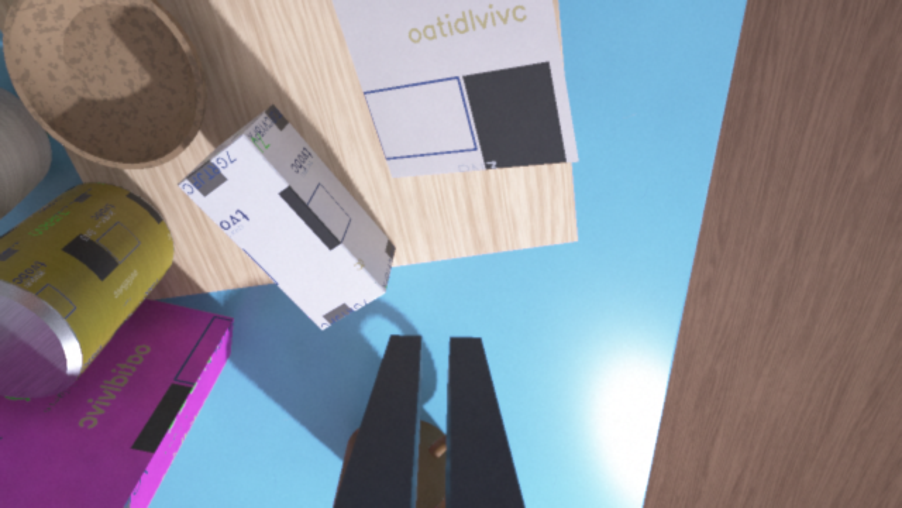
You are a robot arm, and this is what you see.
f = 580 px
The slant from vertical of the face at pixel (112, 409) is 0 deg.
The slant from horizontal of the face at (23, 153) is 83 deg.
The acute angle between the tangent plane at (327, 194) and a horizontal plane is 90 deg.
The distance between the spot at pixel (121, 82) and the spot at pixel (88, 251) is 9.3cm.
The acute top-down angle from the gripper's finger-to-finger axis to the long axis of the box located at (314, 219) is 53 deg.
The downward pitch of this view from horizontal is 59 deg.
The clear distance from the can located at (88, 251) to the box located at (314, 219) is 5.6cm.
